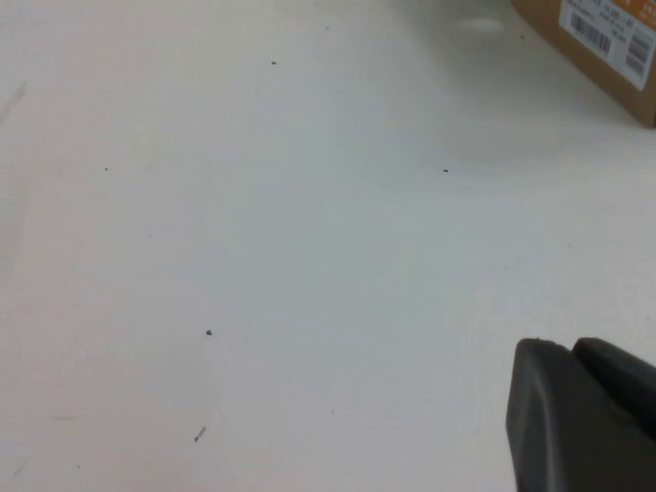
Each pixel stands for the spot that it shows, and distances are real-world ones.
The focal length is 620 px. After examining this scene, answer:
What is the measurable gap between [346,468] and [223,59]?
13.82 inches

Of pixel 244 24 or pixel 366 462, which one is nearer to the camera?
pixel 366 462

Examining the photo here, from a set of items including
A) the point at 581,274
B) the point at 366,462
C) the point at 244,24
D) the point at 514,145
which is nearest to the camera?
the point at 366,462

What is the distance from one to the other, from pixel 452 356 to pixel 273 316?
0.269ft

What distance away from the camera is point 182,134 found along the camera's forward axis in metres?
0.404

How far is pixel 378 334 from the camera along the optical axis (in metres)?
0.272

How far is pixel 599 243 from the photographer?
0.305 meters

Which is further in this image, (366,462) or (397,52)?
(397,52)

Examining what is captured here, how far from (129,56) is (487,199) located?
31.3 centimetres

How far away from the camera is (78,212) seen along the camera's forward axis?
13.78 inches

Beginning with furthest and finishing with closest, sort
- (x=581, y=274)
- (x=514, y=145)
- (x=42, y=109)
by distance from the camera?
(x=42, y=109) → (x=514, y=145) → (x=581, y=274)

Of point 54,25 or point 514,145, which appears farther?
point 54,25

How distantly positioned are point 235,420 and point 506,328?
0.121m

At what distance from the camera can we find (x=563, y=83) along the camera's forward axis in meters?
0.421

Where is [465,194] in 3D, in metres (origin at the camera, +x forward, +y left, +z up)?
(0.340, -0.077, 0.036)

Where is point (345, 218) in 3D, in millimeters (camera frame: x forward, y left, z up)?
(332, -12, 22)

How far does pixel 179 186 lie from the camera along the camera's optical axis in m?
0.363

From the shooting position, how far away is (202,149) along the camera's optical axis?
0.390m

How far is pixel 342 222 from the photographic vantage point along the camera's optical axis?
1.082 feet

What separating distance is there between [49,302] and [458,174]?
0.226 metres

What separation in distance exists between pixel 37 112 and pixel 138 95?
2.73 inches

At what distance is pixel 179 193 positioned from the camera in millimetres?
358

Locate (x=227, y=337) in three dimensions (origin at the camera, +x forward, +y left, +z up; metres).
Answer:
(0.277, 0.043, -0.034)
